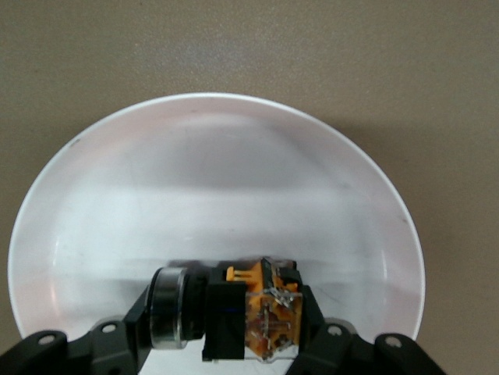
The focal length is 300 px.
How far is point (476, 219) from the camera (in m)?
0.14
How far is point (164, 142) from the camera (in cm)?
13.3
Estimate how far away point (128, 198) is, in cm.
14.2
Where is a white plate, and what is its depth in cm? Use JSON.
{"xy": [208, 177], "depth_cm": 13.9}
